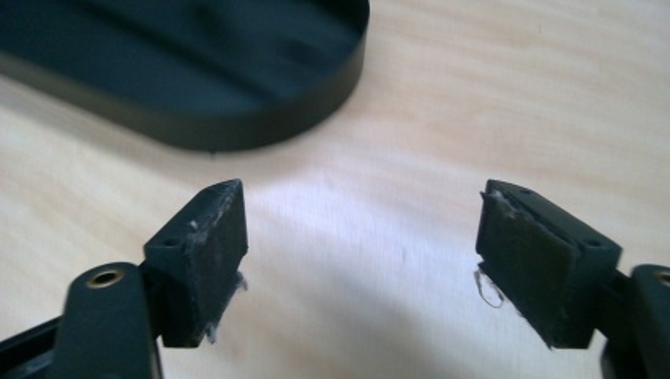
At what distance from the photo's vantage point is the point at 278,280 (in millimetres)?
138

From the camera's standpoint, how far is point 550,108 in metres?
0.189

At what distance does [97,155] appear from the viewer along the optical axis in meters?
0.166

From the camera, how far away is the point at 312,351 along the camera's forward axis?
12.5 cm

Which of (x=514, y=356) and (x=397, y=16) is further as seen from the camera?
(x=397, y=16)

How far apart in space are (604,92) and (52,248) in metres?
0.290

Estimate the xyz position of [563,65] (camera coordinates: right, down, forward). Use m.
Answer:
(0.140, -0.076, 0.208)

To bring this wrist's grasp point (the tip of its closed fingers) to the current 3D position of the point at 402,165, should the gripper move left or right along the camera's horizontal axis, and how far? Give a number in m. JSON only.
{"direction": "right", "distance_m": 0.024}

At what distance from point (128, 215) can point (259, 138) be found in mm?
67

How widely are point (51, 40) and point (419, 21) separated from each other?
0.229m

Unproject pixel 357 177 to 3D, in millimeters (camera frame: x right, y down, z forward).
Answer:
(11, -5, 163)

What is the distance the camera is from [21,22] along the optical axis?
0.695 ft

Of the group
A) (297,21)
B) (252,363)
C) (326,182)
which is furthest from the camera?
(297,21)

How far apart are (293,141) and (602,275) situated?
0.444ft

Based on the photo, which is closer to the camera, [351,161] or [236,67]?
[351,161]

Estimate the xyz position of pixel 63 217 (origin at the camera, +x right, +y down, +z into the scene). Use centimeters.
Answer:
(-11.8, 1.2, 14.9)

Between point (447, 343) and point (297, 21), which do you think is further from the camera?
point (297, 21)

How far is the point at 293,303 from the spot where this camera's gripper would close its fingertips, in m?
0.050

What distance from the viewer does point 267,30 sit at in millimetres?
214

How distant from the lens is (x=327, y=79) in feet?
0.509

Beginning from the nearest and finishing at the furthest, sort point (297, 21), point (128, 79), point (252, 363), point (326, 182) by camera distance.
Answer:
point (252, 363) < point (326, 182) < point (128, 79) < point (297, 21)

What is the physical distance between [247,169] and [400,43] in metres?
0.127

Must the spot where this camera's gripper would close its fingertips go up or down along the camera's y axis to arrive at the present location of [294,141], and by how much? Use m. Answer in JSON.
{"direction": "up", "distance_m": 0.031}

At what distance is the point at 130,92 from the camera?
0.186m

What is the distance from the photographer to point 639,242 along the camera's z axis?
149 millimetres

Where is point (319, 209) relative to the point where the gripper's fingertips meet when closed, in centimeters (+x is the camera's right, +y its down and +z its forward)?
(-1.5, 0.2, 4.2)

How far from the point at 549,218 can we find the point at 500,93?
142mm
